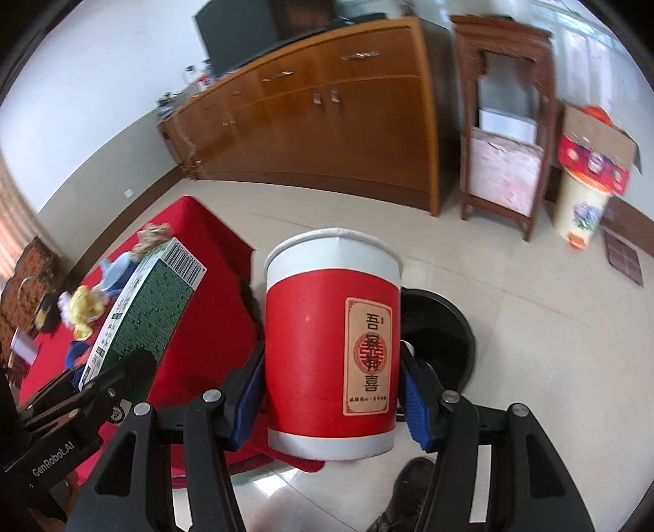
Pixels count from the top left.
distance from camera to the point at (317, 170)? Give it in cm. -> approx. 115.1 cm
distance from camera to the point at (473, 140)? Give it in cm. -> approx. 64.1 cm
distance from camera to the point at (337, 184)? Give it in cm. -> approx. 115.4 cm
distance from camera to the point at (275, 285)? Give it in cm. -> approx. 10.3 cm
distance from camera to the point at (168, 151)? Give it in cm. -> approx. 214.4 cm
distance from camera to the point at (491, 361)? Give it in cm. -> approx. 53.4 cm
